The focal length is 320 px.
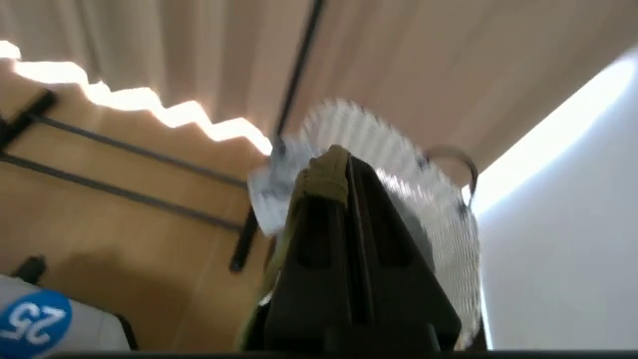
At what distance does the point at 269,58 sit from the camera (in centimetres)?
95.4

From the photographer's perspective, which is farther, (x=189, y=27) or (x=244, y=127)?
(x=244, y=127)

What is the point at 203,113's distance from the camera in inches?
44.33

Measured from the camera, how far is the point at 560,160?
837mm

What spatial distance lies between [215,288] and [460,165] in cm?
90.4

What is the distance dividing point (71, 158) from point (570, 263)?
135.9cm

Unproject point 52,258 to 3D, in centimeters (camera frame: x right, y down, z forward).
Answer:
(-64.6, 18.8, 78.2)

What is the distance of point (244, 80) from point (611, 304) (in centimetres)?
109.0

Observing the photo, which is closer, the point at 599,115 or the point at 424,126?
the point at 599,115

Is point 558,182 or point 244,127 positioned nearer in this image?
point 558,182

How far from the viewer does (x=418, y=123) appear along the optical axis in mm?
1145

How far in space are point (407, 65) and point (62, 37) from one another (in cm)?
100.4

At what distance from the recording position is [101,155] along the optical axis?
3.112 feet

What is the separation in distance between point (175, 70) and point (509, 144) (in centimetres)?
107.7

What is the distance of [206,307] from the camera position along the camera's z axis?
2.689 ft

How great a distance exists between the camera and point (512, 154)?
1004 millimetres

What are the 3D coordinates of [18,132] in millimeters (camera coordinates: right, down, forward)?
(-844, -142, 904)

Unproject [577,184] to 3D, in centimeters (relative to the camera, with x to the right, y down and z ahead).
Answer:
(64.7, 0.7, 78.4)

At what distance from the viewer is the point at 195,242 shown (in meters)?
0.90

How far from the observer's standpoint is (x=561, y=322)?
76.1 cm

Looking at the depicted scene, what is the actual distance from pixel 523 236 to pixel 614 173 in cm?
27.1
